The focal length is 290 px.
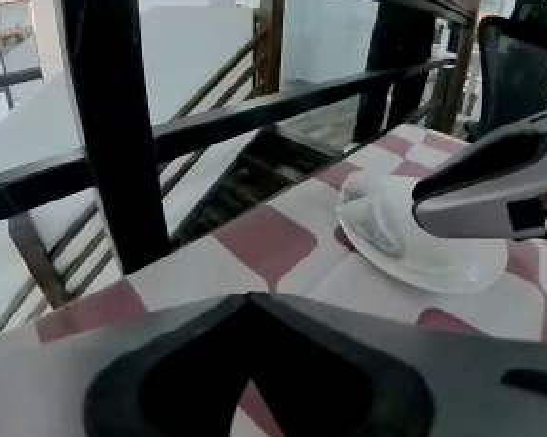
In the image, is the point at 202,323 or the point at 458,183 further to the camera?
the point at 458,183

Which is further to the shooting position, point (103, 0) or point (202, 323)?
point (103, 0)

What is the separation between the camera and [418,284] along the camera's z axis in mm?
188

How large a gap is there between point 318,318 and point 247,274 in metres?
0.108

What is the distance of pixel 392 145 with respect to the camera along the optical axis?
0.378m

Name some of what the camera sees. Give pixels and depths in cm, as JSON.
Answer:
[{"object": "saucer", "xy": [449, 263], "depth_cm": 20.8}]

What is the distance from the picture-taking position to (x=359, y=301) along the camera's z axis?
18.7cm

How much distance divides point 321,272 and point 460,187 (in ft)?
0.342

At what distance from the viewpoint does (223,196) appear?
2109 mm

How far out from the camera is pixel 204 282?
18.9cm

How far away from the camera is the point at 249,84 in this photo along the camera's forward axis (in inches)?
81.67

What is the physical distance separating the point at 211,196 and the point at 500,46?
6.324 feet

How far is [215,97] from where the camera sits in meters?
1.917

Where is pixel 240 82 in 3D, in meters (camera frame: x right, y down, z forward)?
(-0.240, -1.018, 1.985)

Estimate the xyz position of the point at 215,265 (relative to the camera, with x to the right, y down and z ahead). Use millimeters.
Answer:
(-40, 33, 201)

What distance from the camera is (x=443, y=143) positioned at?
39.6 centimetres

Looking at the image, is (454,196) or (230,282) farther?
(230,282)

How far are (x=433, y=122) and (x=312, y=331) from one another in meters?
1.546
